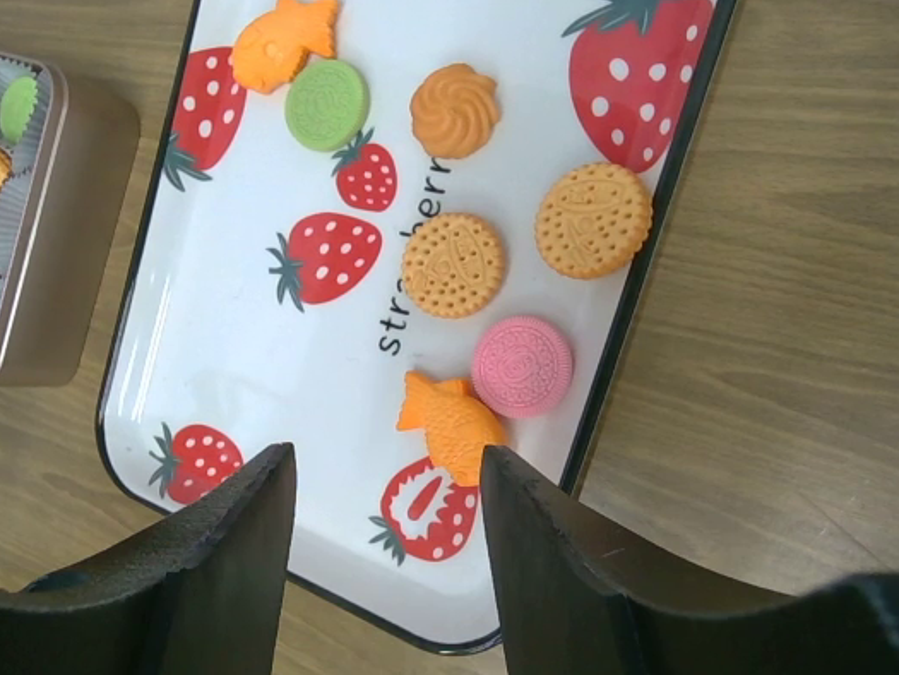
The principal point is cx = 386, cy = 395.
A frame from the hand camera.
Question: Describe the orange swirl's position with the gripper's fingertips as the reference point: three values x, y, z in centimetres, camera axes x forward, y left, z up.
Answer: 14.8, -3.2, 14.4

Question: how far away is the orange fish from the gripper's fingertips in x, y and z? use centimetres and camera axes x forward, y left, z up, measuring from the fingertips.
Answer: 18.1, 4.8, 19.3

